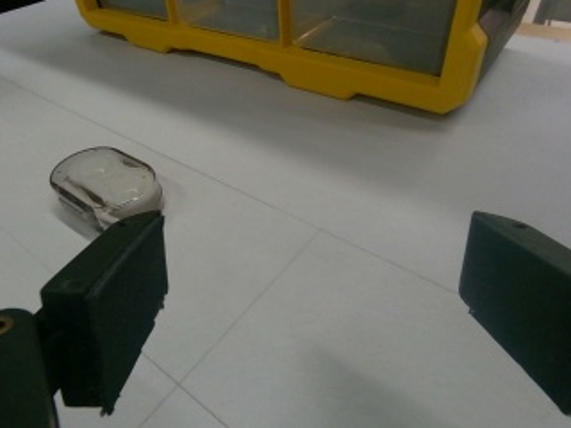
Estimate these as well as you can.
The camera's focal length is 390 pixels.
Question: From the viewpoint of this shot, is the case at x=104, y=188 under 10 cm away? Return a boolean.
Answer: False

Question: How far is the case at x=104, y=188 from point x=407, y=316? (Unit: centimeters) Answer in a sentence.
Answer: The segment joining the case at x=104, y=188 and point x=407, y=316 has a length of 16 cm.

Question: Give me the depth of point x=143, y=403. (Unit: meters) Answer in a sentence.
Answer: Measured from the camera, point x=143, y=403 is 0.13 m away.

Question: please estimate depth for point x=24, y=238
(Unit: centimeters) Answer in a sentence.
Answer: The distance from the camera to point x=24, y=238 is 20 cm.

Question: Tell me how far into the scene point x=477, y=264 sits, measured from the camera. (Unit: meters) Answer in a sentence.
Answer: From the viewpoint of this photo, point x=477, y=264 is 0.09 m away.

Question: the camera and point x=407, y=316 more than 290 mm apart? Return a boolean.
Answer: False

